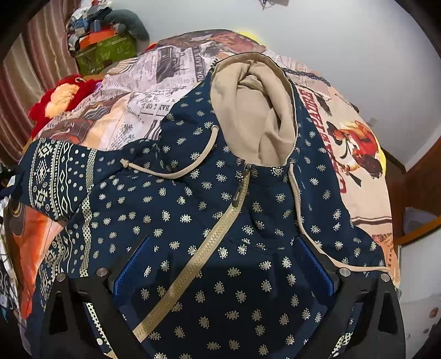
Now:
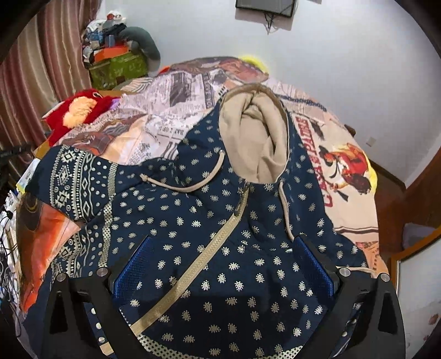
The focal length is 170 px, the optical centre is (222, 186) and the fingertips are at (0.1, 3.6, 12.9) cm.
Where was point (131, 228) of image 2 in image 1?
[112, 225]
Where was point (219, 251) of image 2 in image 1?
[215, 253]
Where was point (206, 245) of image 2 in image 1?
[198, 246]
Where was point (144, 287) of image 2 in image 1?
[134, 295]
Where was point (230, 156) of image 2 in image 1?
[225, 132]
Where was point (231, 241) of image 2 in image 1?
[229, 240]
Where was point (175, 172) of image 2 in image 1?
[159, 154]
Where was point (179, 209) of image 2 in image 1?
[165, 200]
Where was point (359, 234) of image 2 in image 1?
[374, 225]
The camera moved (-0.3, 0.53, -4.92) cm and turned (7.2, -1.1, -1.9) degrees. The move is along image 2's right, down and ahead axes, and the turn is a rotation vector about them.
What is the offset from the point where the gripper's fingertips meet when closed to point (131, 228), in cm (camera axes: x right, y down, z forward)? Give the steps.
Same point in image 1: (112, 225)
Lens distortion: too large to triangulate
Depth by eye: about 22.3 cm
Right of the camera: about -13.5 cm
Down from the camera: about 6.3 cm
Offset = (right, down, depth) - fingertips = (-13.5, 6.3, 22.3) - (0.1, 3.6, 12.9) = (-13.6, 2.7, 9.4) cm
Between the fingers? no
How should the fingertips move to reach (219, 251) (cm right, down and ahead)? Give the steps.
Same point in image 1: (215, 253)
Lens distortion: small
Without the rotation = (215, 253) rotated by (-7.2, 1.1, 1.9) degrees = (215, 279)
Parallax in y = 279 - 251 = 28 px
Pixels from centre = 279 - 186 = 93 px
Depth = (focal length * move down - pixels from centre * move ahead) / parallax = (170 * 0.53 - 93 * (-4.92)) / 28 = (90.1 - (-457.56)) / 28 = 547.66 / 28 = 19.6 cm
Right of the camera: about -0.4 cm
Down from the camera: about 8.0 cm
Offset = (right, down, depth) - fingertips = (-0.4, 8.0, 19.6) - (0.1, 3.6, 12.9) = (-0.5, 4.4, 6.7) cm
Between the fingers? no
